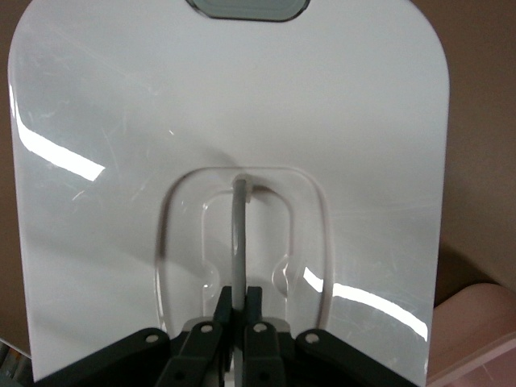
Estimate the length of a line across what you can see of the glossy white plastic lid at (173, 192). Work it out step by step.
Physical size ~ 23.5 cm
Edges: (17, 192), (441, 192)
Size in the image = 441 - 17 = 424 px
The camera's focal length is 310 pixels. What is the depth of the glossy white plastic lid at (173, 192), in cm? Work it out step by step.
Distance = focal length * physical size / size in the image = 310 * 23.5 / 424 = 17.2 cm
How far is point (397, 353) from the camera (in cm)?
19.2
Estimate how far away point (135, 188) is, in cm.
17.1
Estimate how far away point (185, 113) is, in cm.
16.7
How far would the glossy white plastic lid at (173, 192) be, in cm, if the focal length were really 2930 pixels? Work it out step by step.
Distance = focal length * physical size / size in the image = 2930 * 23.5 / 424 = 162.4 cm
